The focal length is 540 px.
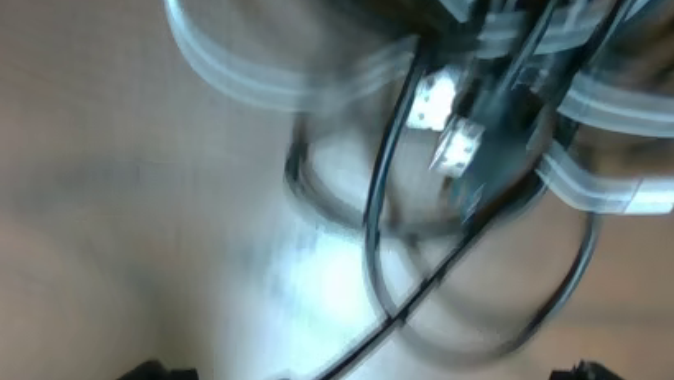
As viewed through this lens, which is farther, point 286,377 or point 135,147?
point 286,377

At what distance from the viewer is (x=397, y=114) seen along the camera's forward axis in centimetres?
18.3

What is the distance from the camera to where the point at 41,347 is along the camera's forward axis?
252mm

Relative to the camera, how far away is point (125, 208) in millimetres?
211

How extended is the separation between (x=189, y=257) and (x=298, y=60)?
0.310ft

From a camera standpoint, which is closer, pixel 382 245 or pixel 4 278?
pixel 382 245

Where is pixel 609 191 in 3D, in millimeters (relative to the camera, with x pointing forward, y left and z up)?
(191, -101, -1)

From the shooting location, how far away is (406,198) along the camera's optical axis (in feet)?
0.65

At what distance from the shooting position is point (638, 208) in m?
0.19

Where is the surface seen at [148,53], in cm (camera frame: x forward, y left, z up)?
(18.0, 6.1, 4.5)

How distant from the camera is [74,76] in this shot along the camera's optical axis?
18.6 centimetres

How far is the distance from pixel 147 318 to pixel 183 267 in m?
0.04

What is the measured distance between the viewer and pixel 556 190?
192 mm

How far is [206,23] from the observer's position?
17.4 cm

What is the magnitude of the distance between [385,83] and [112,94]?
0.306 ft

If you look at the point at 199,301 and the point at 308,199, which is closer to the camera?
the point at 308,199

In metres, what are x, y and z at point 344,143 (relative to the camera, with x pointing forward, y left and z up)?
(0.190, -0.003, 0.016)

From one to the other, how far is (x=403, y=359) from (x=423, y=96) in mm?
124

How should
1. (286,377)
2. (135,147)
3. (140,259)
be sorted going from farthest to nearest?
(286,377)
(140,259)
(135,147)

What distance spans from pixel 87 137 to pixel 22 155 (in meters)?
0.03

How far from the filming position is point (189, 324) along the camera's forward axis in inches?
9.38

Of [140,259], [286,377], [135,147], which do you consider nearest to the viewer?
[135,147]

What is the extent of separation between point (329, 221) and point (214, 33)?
0.08 m
